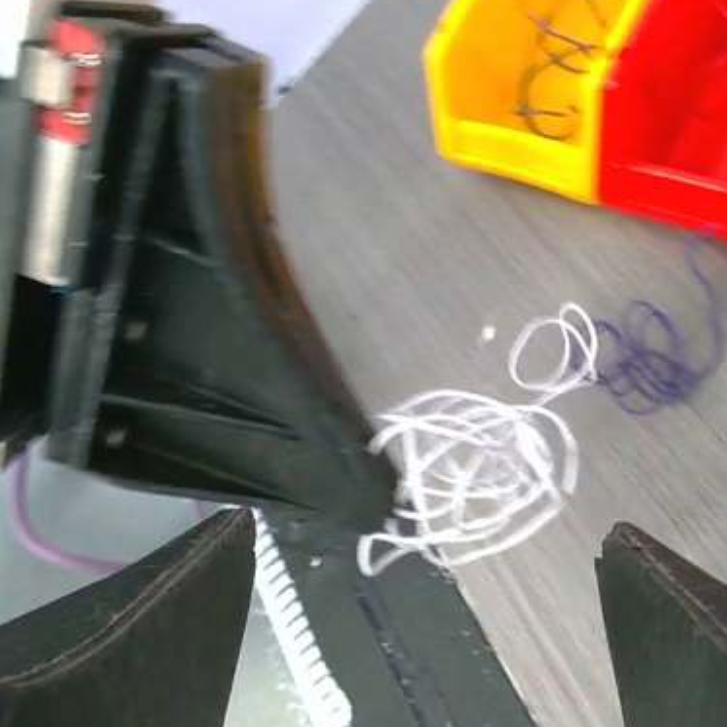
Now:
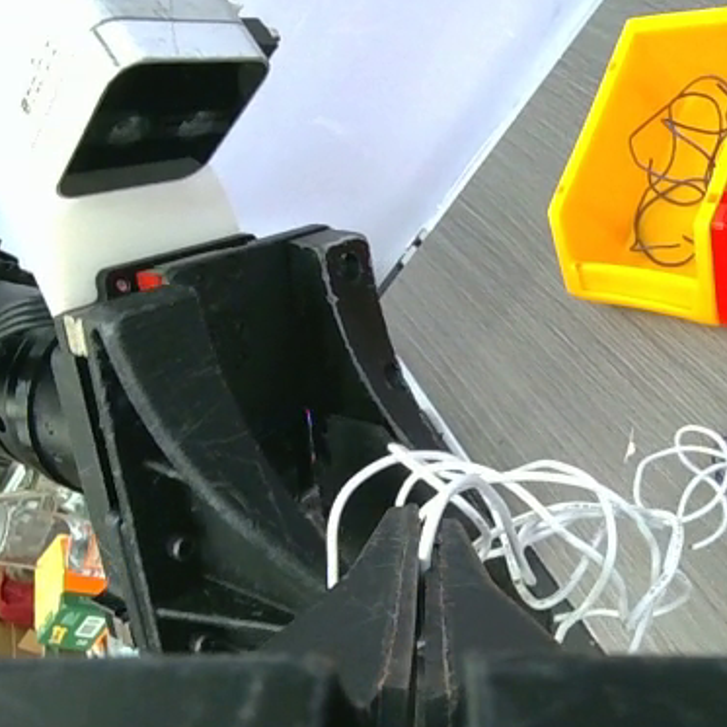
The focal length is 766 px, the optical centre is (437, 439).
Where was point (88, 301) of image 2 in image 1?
moved
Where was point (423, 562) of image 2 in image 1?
moved
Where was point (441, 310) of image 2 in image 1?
[301, 167]
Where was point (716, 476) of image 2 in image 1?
[576, 369]
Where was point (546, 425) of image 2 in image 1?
[402, 302]
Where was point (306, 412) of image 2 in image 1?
moved
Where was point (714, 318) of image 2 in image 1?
[593, 196]
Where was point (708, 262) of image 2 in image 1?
[593, 127]
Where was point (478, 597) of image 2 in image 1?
on the gripper
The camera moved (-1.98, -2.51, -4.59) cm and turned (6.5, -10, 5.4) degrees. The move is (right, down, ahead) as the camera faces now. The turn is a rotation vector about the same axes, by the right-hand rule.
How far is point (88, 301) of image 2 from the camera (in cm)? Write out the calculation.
In image 1: it moved, so can't triangulate
Depth ~ 17.6 cm
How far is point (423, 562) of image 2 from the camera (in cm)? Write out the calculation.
In image 1: it moved, so can't triangulate
Depth ~ 11.6 cm
